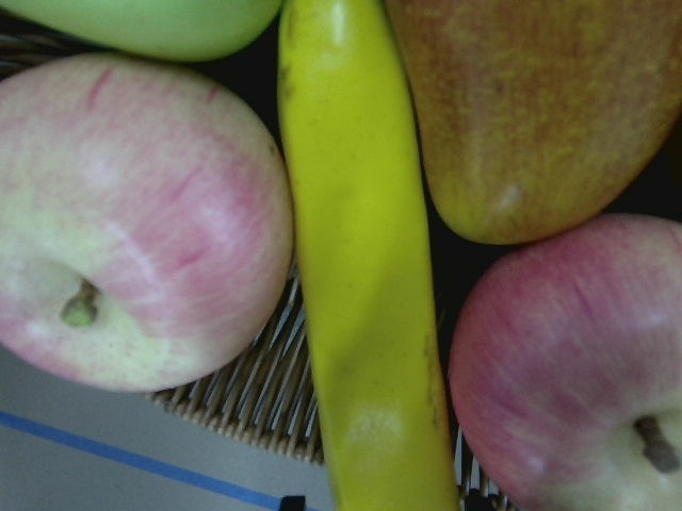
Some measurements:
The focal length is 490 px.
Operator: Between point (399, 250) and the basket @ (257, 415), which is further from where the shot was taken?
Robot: the basket @ (257, 415)
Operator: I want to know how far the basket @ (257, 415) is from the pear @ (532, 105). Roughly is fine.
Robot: approximately 13 centimetres
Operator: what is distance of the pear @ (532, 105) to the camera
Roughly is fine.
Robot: approximately 9 centimetres
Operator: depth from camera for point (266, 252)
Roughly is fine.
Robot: approximately 11 centimetres
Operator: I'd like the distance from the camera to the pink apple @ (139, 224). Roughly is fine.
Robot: approximately 10 centimetres
